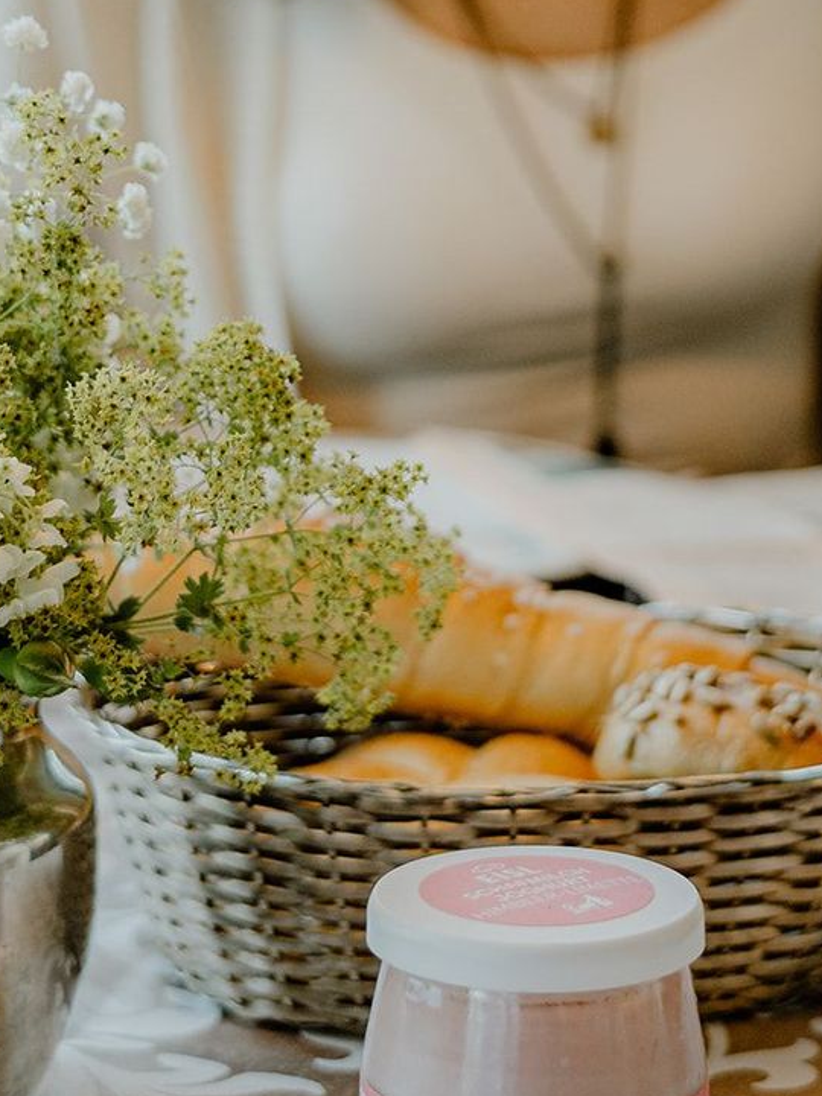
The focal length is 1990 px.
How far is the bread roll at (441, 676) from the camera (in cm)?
65.6
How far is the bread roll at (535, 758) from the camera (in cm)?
62.2
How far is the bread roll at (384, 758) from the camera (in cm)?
63.1
